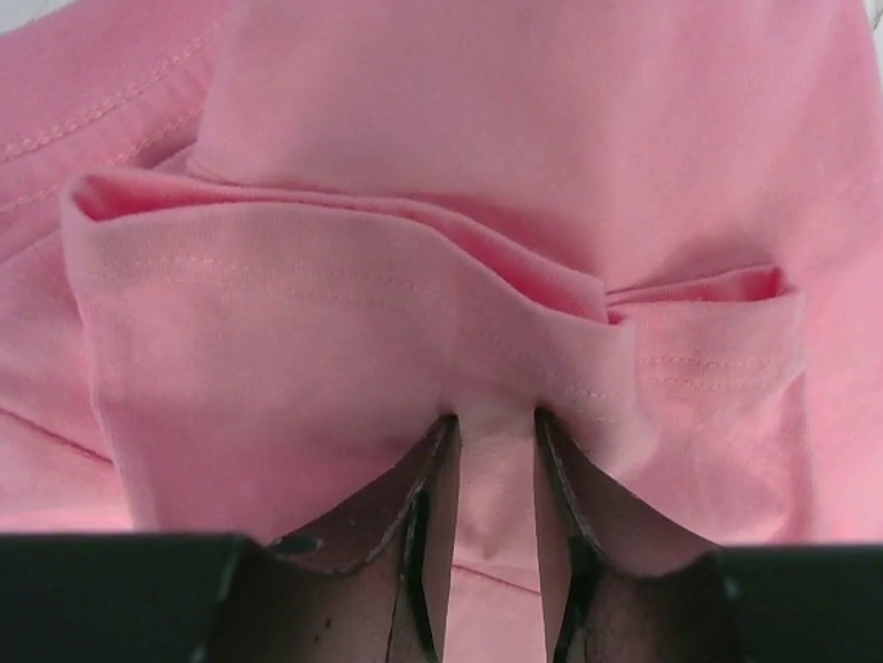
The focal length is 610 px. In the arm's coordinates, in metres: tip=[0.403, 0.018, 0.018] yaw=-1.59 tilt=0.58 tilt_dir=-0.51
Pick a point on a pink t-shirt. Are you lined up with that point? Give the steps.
Pink t-shirt: at (311, 217)
Going straight down, the gripper lands at: (492, 430)
Error right in the image ≈ -0.037 m
Error up in the image ≈ 0.054 m
Image right, in the arm's axes = (cos(yaw), sin(yaw)) = (cos(-1.59), sin(-1.59)) = (-0.019, -1.000)
Image up, in the arm's axes = (-sin(yaw), cos(yaw)) = (1.000, -0.019)
Move = error right · image right + error up · image up = -0.037 · (-0.019, -1.000) + 0.054 · (1.000, -0.019) = (0.055, 0.036) m
Goal = tip + move = (0.403, 0.018) + (0.055, 0.036) = (0.458, 0.054) m
Distance to move = √(0.055² + 0.036²) = 0.066 m
Lined up (within 0.02 m)? 0.066 ≥ 0.02, so no
